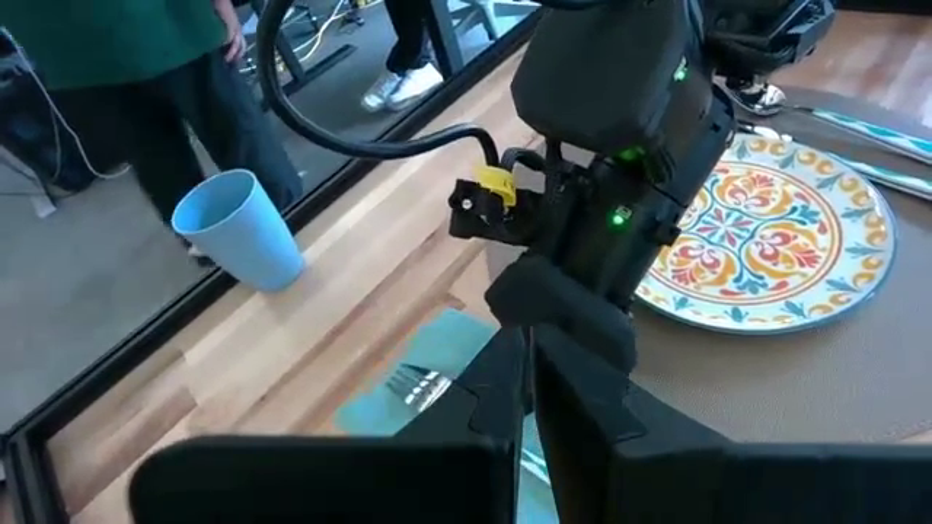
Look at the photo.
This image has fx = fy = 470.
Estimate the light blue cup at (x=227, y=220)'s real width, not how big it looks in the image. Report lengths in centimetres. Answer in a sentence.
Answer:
Side to side, the width of the light blue cup at (x=227, y=220) is about 7.0 centimetres.
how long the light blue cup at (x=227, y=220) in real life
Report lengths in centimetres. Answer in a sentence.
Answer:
The object referred to as the light blue cup at (x=227, y=220) is roughly 11.8 centimetres long.
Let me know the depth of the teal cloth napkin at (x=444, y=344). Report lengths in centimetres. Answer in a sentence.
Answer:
Measured from the camera, the teal cloth napkin at (x=444, y=344) is 36.0 centimetres away.
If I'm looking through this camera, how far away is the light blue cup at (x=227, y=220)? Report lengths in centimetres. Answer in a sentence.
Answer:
The light blue cup at (x=227, y=220) is at a depth of 39.1 centimetres.
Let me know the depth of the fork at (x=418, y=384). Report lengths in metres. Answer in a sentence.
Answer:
The depth of the fork at (x=418, y=384) is 0.344 metres.
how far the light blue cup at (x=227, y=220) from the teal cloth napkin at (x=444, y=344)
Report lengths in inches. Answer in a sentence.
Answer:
Taking depth into account, the light blue cup at (x=227, y=220) and the teal cloth napkin at (x=444, y=344) are 8.2 inches apart.
